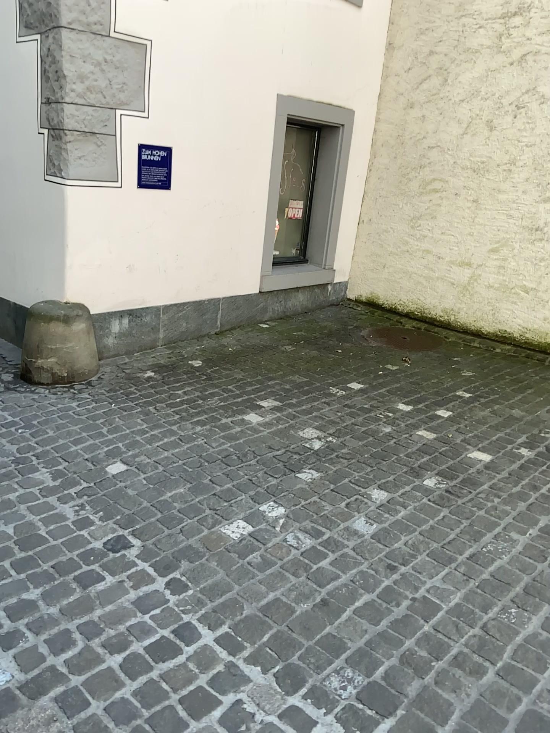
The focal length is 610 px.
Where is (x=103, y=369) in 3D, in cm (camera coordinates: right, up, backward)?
(-115, -3, -407)

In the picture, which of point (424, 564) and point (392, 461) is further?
point (392, 461)

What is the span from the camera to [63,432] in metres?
3.17

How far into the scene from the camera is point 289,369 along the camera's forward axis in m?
4.27

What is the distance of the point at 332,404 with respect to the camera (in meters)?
3.70

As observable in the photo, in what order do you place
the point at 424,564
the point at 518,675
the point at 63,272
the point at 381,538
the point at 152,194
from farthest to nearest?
the point at 152,194 > the point at 63,272 > the point at 381,538 > the point at 424,564 > the point at 518,675

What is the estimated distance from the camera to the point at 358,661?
178cm

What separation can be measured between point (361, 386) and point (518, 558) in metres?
1.86

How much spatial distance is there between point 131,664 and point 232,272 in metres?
3.58

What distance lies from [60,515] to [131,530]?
32 cm

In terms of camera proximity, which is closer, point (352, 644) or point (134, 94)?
point (352, 644)

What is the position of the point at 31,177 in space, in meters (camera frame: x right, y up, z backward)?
(-1.69, 1.29, -4.22)

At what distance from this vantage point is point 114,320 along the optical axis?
14.0 ft

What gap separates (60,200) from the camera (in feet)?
12.3

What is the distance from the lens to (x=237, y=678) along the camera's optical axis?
171 centimetres

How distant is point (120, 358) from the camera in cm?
427

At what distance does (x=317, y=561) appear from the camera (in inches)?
87.4

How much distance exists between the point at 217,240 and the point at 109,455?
2294 mm

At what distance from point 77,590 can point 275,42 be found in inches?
168

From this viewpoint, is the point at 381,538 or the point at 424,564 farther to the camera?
the point at 381,538

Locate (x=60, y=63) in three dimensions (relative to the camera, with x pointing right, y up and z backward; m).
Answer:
(-1.27, 1.78, -3.61)

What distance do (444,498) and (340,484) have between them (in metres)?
0.45

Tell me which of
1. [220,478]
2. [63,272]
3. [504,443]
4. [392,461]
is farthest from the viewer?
[63,272]
